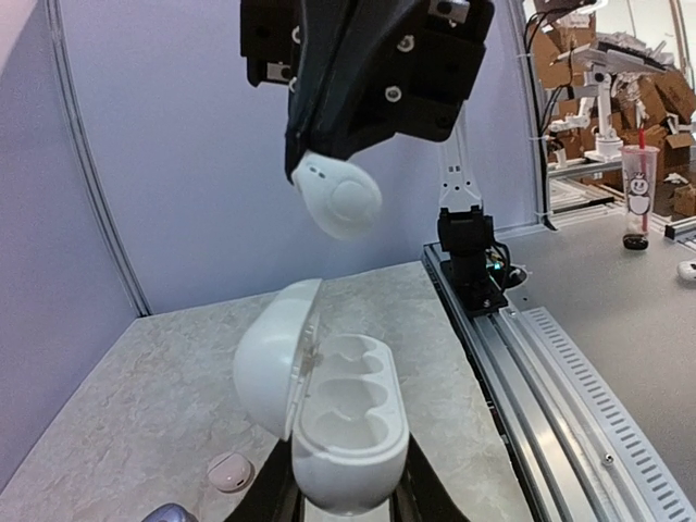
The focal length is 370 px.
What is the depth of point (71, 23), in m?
0.615
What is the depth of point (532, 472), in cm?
27.1
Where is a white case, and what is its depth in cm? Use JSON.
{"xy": [330, 394], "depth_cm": 7.5}
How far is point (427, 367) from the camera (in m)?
0.456
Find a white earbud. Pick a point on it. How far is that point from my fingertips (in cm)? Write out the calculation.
Where the fingertips would meet: pixel (346, 446), depth ≈ 9.3 cm
White earbud: pixel (342, 196), depth ≈ 7.5 cm
Forward = object depth - fingertip depth = 7.5 - 9.3 = -1.8 cm
Right of the fingertips ≈ -0.1 cm
Down from the fingertips ≈ -6.5 cm
Straight-line distance = √(forward² + right² + down²) = √((-1.8)² + (-0.1)² + (-6.5)²) = 6.7 cm
